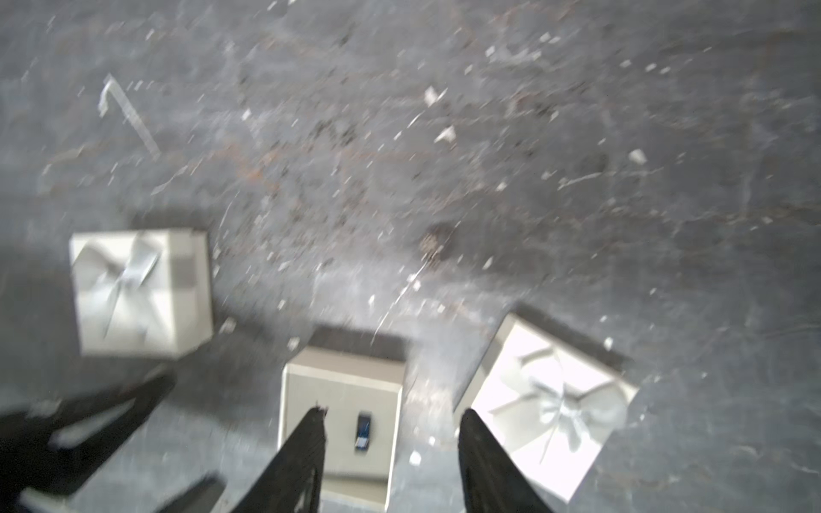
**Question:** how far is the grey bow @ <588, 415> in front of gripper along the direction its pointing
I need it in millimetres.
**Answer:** It's 45 millimetres.

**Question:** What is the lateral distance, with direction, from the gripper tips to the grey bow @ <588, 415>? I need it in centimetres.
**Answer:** Maybe 10.7 centimetres right.

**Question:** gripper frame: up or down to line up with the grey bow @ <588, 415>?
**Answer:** It's down.

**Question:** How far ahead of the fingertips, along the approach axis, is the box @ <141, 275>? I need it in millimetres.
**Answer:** Approx. 90 millimetres.

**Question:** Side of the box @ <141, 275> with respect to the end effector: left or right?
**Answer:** I'd say left.

